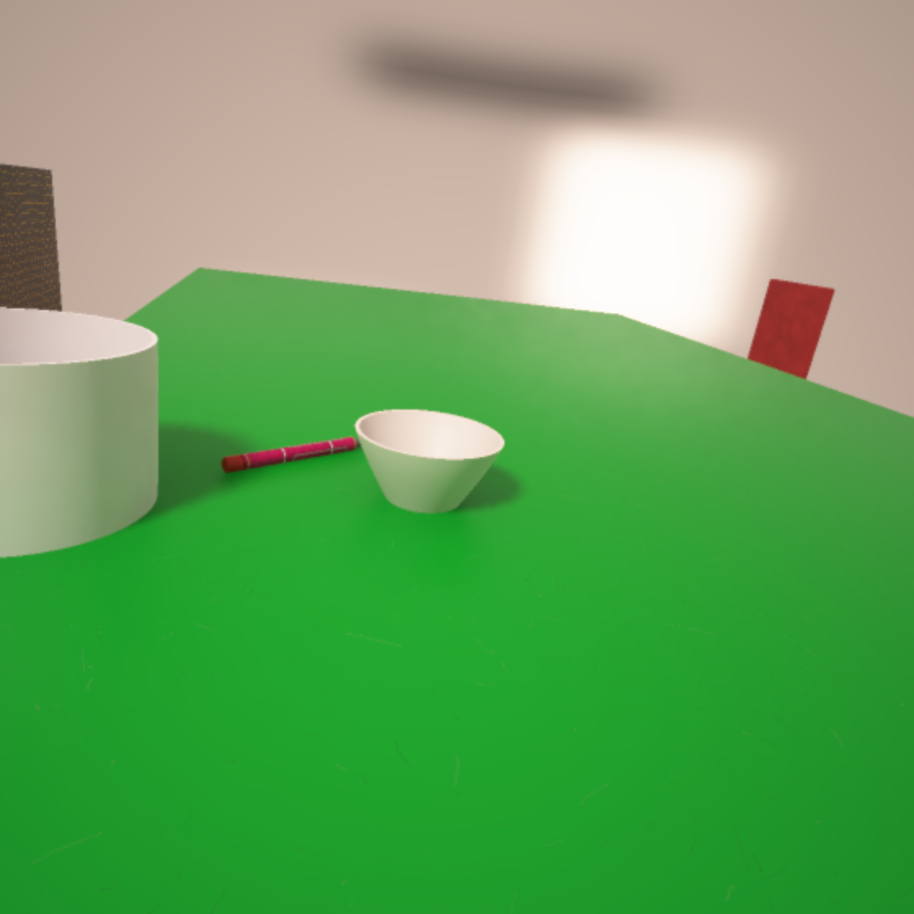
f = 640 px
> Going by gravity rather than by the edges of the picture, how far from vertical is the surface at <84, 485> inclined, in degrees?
2°
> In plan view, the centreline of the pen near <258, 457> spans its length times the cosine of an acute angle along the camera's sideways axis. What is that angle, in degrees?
45°
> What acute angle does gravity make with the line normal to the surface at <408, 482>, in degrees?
63°
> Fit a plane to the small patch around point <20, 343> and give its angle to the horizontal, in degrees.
89°
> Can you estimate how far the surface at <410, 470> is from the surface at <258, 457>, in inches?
5 inches
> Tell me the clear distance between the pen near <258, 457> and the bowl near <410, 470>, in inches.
2 inches
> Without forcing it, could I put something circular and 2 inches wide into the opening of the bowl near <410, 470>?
yes
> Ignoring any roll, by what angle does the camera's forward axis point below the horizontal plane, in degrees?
20°
